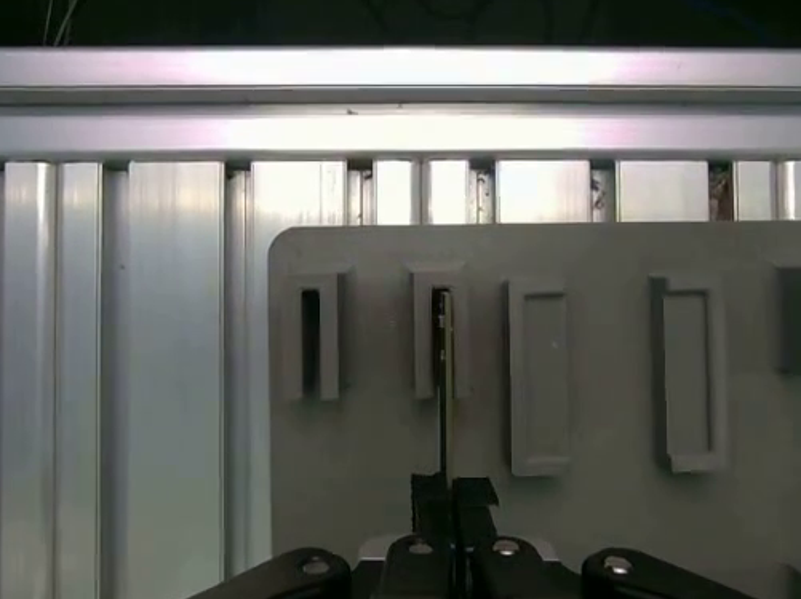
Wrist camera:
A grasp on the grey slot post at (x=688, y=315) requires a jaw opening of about 2.1 cm.
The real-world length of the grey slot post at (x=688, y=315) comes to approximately 5.8 cm.
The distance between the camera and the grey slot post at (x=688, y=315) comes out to 19.1 cm.
